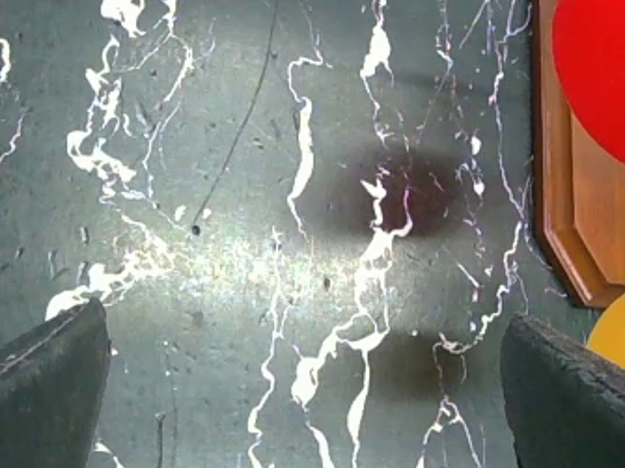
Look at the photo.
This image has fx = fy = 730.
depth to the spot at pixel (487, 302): 36.0 centimeters
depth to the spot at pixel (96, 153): 30.8 centimeters
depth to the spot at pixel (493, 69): 38.1 centimeters
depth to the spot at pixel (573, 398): 10.6 centimeters
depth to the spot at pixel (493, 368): 35.6 centimeters
